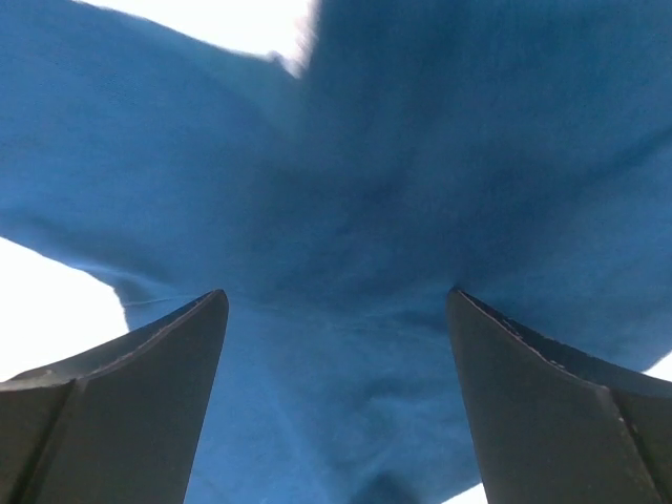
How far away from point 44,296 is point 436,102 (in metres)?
0.218

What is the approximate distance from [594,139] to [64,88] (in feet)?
0.669

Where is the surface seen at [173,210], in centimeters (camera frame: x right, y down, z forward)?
(-7.1, -2.0, 17.8)

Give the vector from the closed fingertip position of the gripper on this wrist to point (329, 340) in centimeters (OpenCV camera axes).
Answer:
(-0.2, 1.7, 2.3)

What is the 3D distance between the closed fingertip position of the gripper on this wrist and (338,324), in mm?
23

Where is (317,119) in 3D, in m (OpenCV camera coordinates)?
(-0.007, -0.051, 0.149)

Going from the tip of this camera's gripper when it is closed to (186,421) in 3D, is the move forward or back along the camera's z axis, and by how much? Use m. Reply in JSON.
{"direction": "back", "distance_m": 0.038}

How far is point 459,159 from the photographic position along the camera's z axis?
14.0cm

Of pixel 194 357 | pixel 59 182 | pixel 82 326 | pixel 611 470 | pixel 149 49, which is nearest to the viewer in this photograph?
pixel 611 470

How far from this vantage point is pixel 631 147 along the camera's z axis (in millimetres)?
125

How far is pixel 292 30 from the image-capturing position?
143 mm

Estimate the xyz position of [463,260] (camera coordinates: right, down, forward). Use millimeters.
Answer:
(46, 1, 148)

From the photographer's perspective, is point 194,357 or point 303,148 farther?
point 303,148

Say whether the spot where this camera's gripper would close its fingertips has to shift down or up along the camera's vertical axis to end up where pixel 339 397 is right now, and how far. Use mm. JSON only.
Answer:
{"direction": "down", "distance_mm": 44}

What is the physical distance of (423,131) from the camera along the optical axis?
141 millimetres

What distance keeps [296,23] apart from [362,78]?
31 mm

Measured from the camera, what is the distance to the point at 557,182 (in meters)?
0.134

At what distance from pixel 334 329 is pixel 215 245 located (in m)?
0.063

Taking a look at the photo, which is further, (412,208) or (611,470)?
(412,208)

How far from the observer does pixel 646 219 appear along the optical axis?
0.427 ft

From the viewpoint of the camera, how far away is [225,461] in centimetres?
21.2

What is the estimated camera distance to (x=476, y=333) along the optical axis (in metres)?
0.119

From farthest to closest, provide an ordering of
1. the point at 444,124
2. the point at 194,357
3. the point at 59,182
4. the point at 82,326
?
the point at 82,326
the point at 59,182
the point at 444,124
the point at 194,357

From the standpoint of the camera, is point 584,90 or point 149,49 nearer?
point 584,90

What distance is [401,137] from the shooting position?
5.64 inches

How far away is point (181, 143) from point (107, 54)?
1.77 inches

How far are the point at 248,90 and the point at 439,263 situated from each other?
9.6 centimetres
